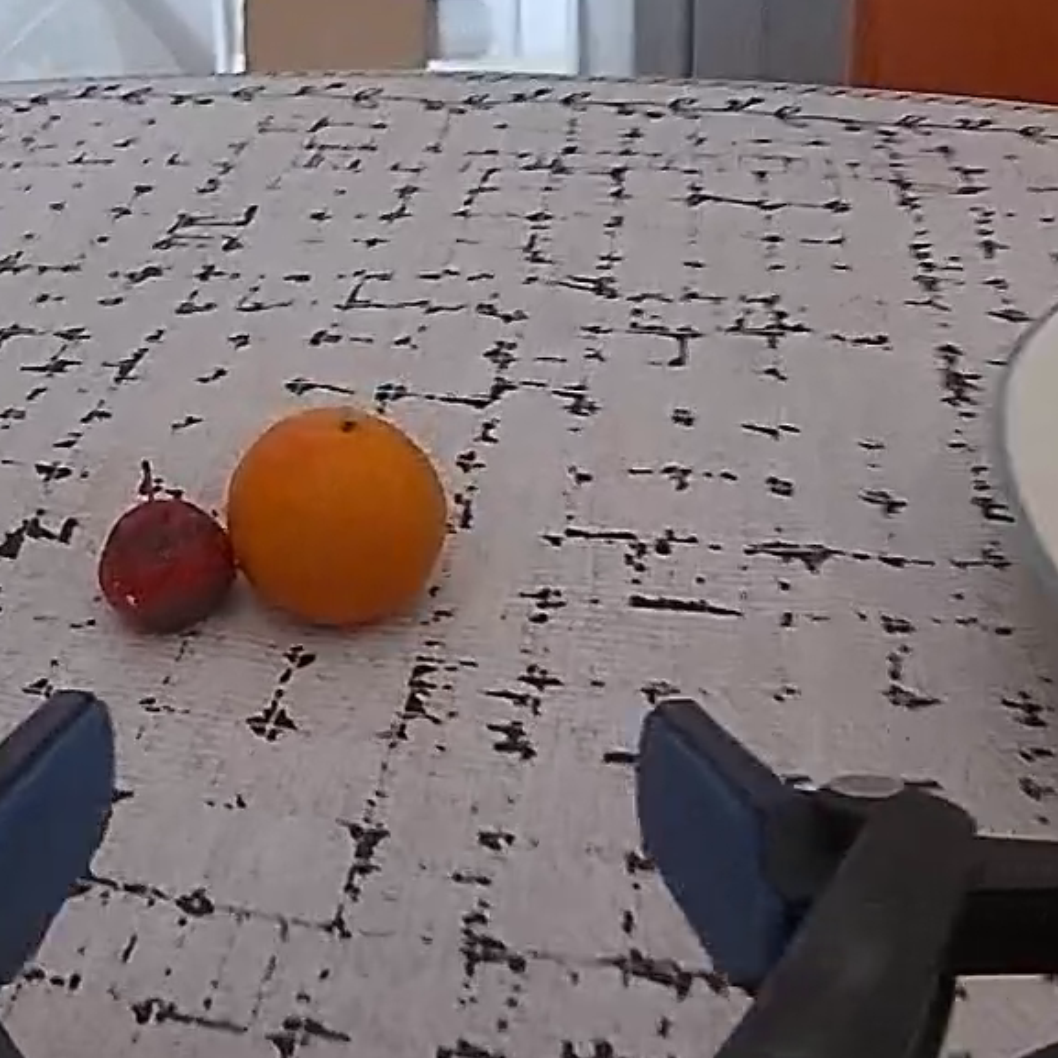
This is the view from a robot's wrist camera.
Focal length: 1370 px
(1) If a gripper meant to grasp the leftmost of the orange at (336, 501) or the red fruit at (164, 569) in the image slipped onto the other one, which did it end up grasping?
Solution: the orange
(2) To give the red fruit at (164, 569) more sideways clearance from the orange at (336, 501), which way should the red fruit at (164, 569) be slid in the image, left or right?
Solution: left
